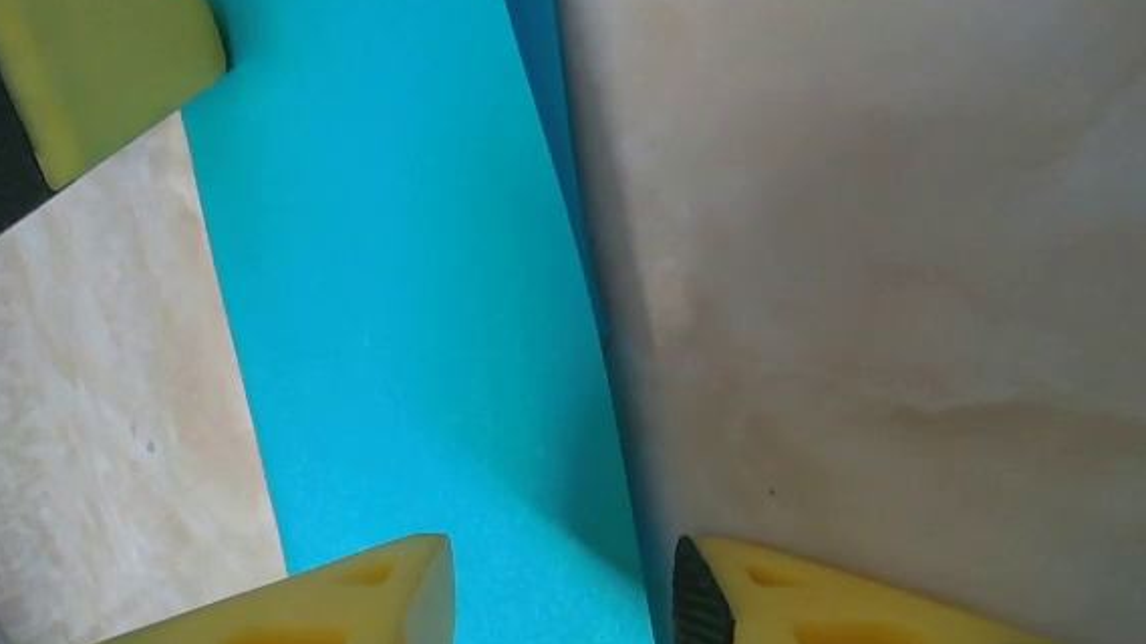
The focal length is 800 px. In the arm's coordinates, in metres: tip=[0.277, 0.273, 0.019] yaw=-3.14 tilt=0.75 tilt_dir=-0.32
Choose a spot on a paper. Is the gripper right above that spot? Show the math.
Paper: at (387, 286)
Spot straight below the gripper: (621, 540)
Offset right in the picture ≈ -0.044 m
Offset up in the picture ≈ 0.027 m
Picture right, in the arm's axes = (cos(yaw), sin(yaw)) = (cos(-3.14), sin(-3.14)) = (-1.000, -0.002)
Picture up, in the arm's axes = (-sin(yaw), cos(yaw)) = (0.002, -1.000)
Move = offset right × picture right + offset up × picture up = -0.044 × (-1.000, -0.002) + 0.027 × (0.002, -1.000) = (0.044, -0.027) m
Target = tip + move = (0.277, 0.273) + (0.044, -0.027) = (0.321, 0.246) m
Length of the move = √(0.044² + (-0.027)²) = 0.052 m
Lined up (within 0.02 m)? 0.052 ≥ 0.02, so no
